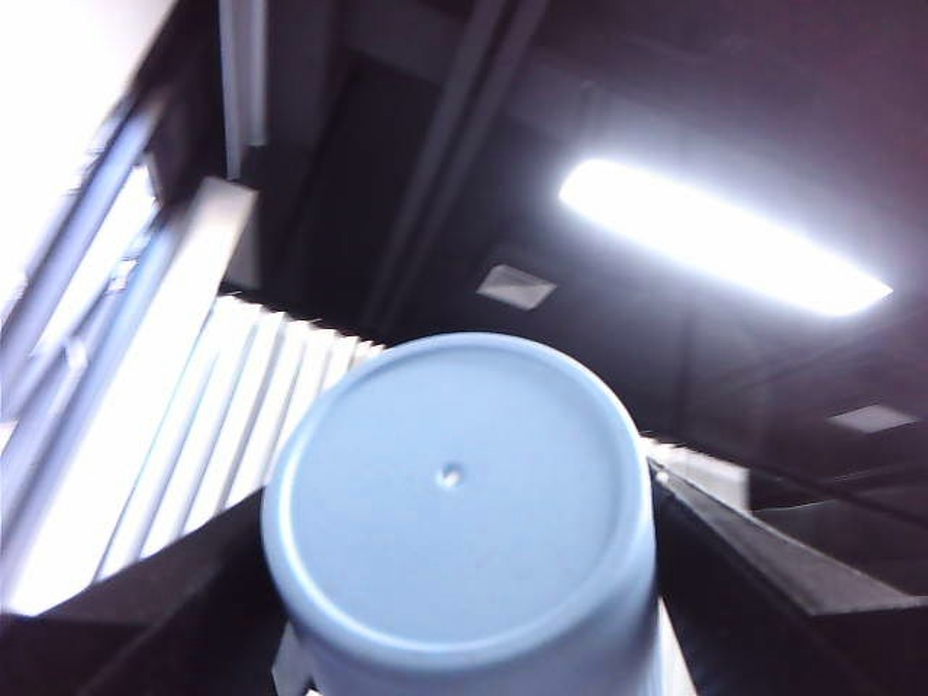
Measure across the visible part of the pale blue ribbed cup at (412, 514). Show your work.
Actual size ≈ 5.6 cm
Edge pixels: (263, 514), (650, 514)
Size in pixels = 650 - 263 = 387 px
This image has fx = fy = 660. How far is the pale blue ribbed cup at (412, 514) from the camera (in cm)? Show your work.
Depth = focal length · actual size / size in pixels = 660 · 5.6 / 387 = 9.6 cm
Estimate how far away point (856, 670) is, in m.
0.07
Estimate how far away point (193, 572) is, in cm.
8.9
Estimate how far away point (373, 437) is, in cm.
10.3
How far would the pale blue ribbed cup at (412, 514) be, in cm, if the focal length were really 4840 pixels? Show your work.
Depth = focal length · actual size / size in pixels = 4840 · 5.6 / 387 = 70.0 cm
